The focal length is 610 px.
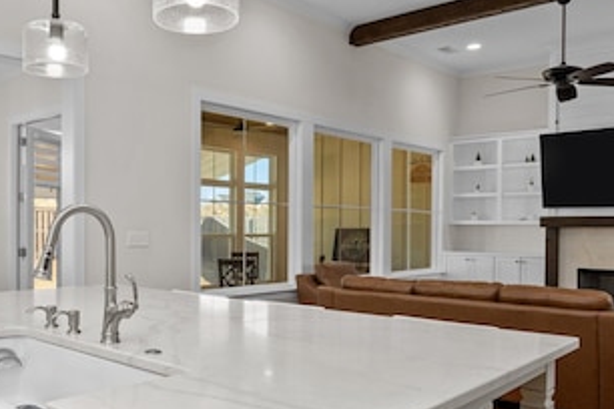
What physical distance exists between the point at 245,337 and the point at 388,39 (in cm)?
520

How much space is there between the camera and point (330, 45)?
6.38 meters

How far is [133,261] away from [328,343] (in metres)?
2.79

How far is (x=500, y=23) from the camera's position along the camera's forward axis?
685 centimetres

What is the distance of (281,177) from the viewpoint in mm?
5923

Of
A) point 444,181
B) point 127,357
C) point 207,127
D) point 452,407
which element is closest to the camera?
point 452,407

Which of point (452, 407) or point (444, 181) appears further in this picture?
point (444, 181)

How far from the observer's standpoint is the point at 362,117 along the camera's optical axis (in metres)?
6.85

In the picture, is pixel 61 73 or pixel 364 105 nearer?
pixel 61 73

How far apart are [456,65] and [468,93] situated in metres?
0.58

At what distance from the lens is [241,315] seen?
2310mm

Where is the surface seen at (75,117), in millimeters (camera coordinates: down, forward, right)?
(-590, 3919, -1566)

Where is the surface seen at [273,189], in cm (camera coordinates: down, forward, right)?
(-14, 587, -34)

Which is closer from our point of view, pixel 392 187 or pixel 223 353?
pixel 223 353

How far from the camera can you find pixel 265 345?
69.7 inches

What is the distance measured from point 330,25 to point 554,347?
5.02 m

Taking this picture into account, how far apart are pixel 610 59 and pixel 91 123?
608 centimetres

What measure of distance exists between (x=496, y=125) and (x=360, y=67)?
106 inches

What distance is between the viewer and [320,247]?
6448mm

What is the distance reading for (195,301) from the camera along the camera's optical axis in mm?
2653

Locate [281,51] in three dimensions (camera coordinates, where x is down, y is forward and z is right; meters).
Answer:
(-1.43, 5.74, -0.26)

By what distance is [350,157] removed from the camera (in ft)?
22.7

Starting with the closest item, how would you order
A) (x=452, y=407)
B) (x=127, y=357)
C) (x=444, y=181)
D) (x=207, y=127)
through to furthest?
(x=452, y=407) < (x=127, y=357) < (x=207, y=127) < (x=444, y=181)
